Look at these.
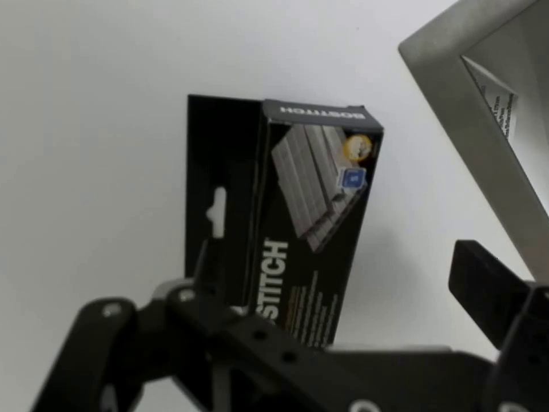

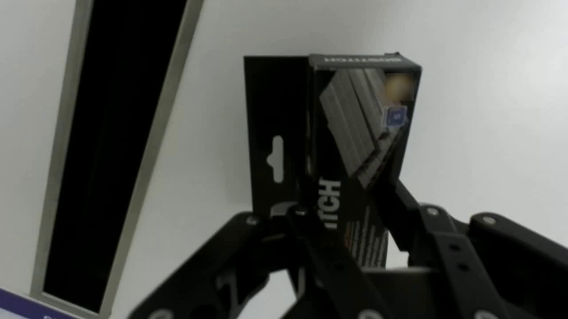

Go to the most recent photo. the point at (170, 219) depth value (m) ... 0.244
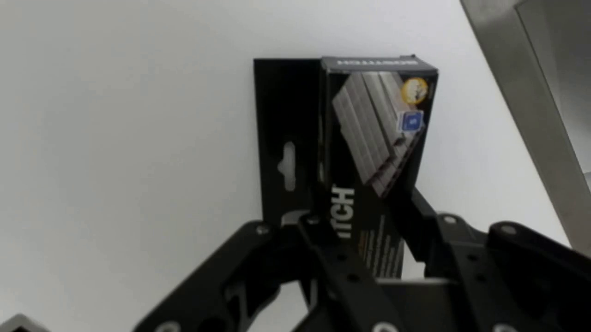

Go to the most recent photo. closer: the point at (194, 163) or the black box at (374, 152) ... black box at (374, 152)
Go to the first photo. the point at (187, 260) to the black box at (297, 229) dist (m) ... 0.068
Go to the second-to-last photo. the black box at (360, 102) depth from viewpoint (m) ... 0.131
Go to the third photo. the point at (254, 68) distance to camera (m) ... 0.155
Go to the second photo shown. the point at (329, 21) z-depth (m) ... 0.182
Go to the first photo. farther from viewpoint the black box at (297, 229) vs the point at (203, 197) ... point at (203, 197)
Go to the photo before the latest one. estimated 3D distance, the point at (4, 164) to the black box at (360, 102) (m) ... 0.267
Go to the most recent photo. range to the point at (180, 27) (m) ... 0.147
